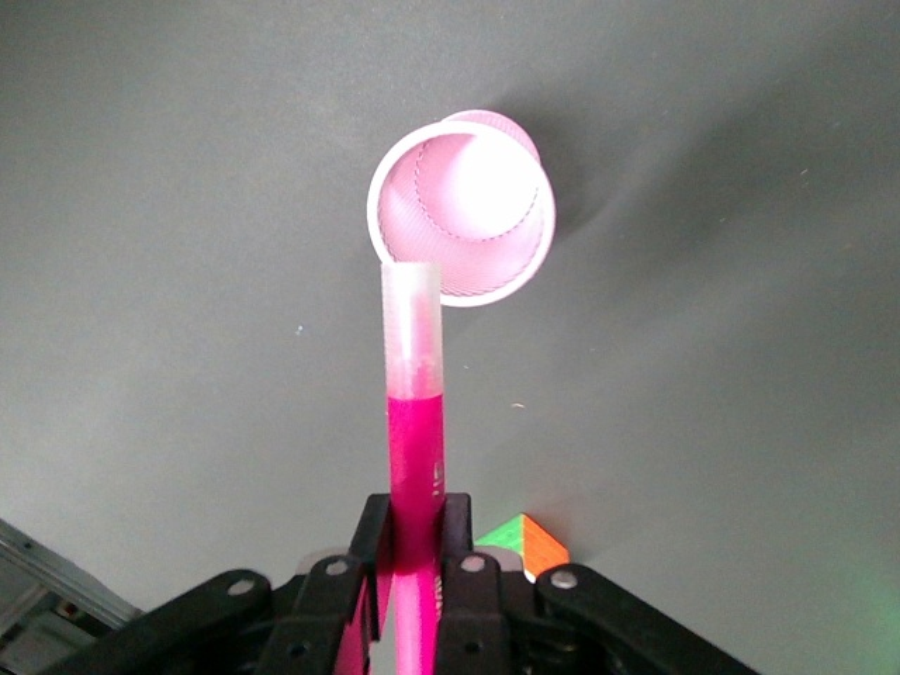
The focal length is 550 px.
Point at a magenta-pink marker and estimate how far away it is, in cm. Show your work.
Position in the image: (411, 284)
Edges: (389, 469), (443, 467)
Apparent span = sqrt((443 - 389)^2 + (469 - 467)^2) = 54 px
Physical span: about 1.4 cm
Depth = focal length * physical span / apparent span = 550 * 1.4 / 54 = 14.3 cm
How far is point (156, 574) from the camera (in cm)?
57.6
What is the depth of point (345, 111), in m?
0.34
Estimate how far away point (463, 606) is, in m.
0.10
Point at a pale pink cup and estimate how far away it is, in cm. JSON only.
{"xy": [460, 193], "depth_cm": 34.5}
